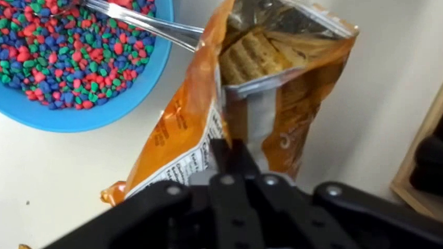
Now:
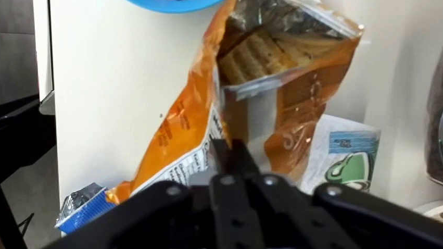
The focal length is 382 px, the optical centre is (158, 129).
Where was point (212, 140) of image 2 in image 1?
moved
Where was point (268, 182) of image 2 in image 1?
on the gripper
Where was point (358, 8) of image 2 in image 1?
hidden
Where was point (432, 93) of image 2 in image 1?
hidden
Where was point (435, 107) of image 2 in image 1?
out of view
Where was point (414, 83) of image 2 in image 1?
hidden
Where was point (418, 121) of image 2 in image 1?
out of view
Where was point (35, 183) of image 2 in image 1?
out of view
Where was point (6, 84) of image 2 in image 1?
out of view
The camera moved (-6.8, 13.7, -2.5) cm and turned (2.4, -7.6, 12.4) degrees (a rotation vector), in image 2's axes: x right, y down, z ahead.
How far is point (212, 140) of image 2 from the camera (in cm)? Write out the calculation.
In image 1: it moved, so can't triangulate
Depth ≈ 16.7 cm
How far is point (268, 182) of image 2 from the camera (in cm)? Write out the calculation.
In image 1: it moves with the camera, so can't triangulate
Depth ≈ 12.7 cm
